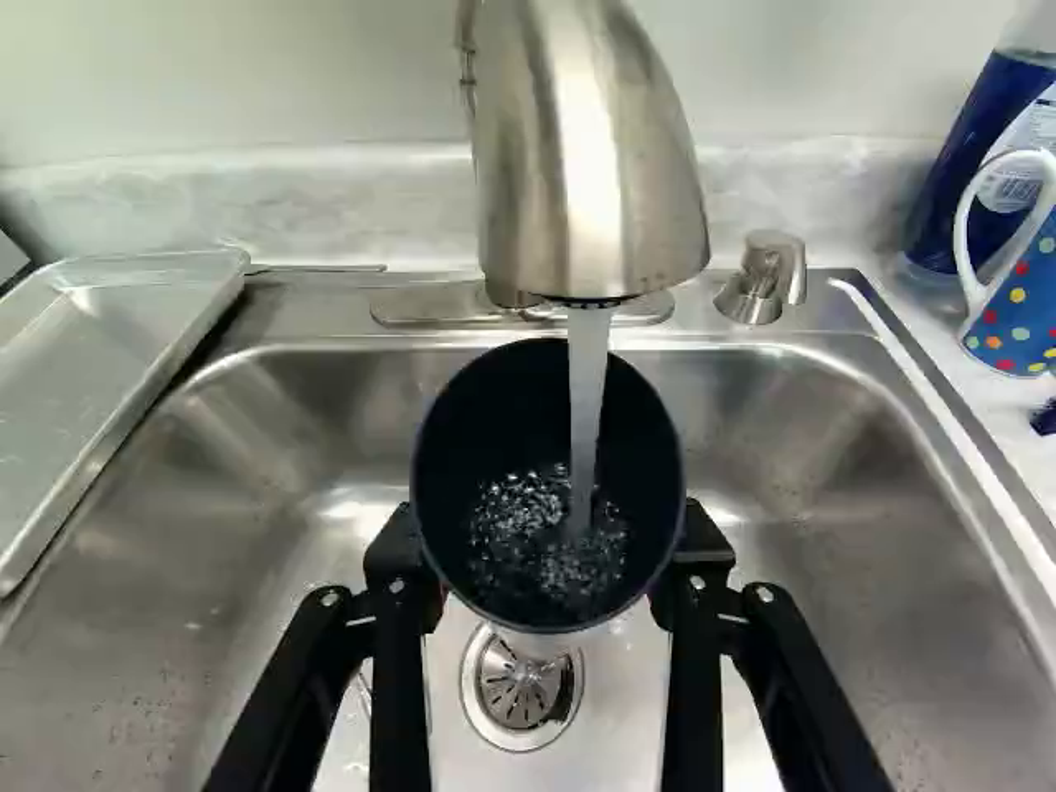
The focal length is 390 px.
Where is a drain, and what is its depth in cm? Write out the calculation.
Location: (518, 700)
Opposite edges: (461, 677), (575, 710)
Span in pixels = √((575 - 461)² + (710 - 677)²) = 119 px
Physical span ≈ 10.6 cm
Depth = focal length · physical span / span in pixels = 390 · 10.6 / 119 = 34.7 cm
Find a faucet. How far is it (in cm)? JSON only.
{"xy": [591, 218], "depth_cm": 7.7}
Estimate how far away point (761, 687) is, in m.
0.110
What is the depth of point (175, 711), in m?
0.285
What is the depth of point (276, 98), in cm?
31.1
